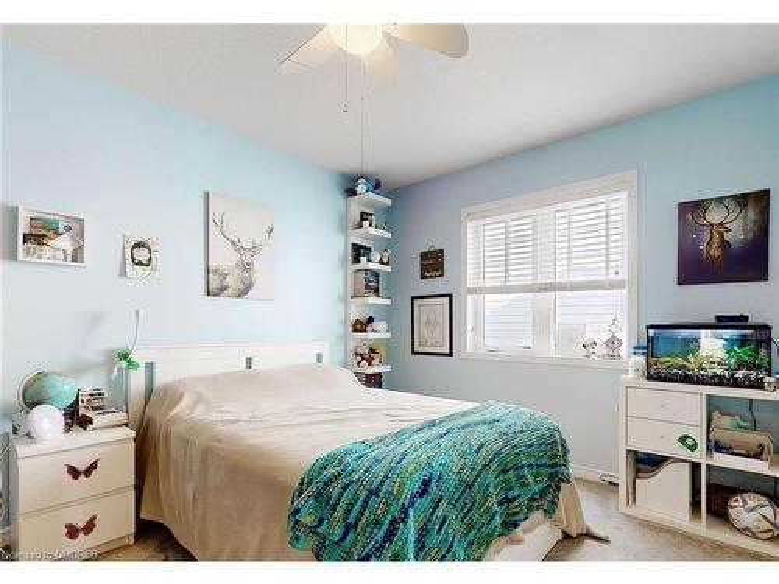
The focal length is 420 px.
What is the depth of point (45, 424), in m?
1.89
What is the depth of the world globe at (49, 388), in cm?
196.3
